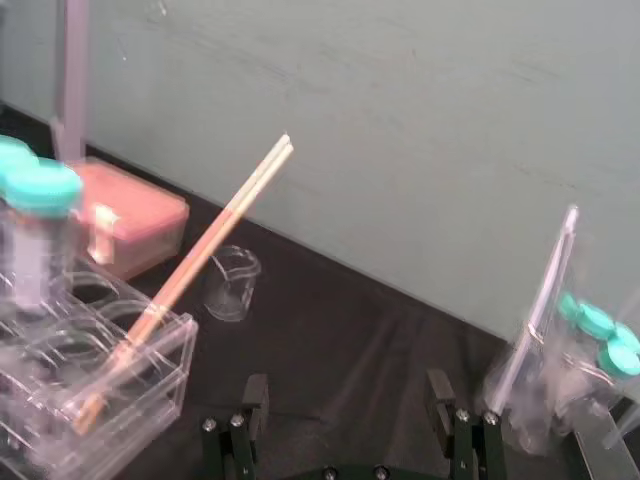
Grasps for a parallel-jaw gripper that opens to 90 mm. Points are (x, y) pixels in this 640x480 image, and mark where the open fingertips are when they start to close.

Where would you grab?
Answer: [[196, 237], [282, 271]]

